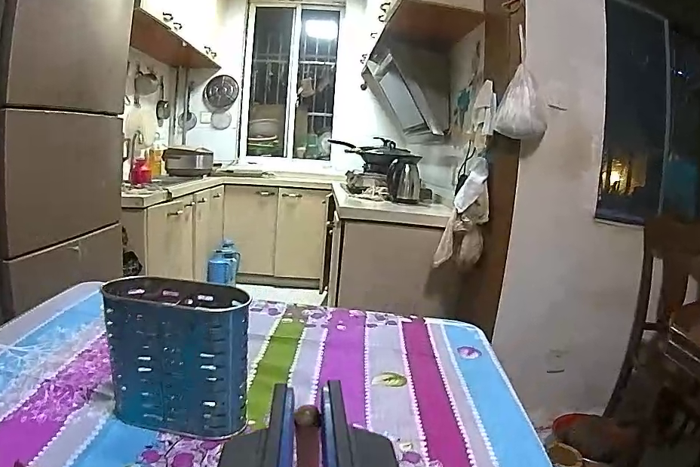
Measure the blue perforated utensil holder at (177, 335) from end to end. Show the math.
True span ≈ 15.6 cm
Endpoints: (171, 431), (176, 280)
Span in the image = √((176 - 171)² + (431 - 280)²) = 151 px
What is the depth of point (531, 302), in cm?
156.8
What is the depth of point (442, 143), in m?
2.35
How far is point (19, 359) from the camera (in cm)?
54.2
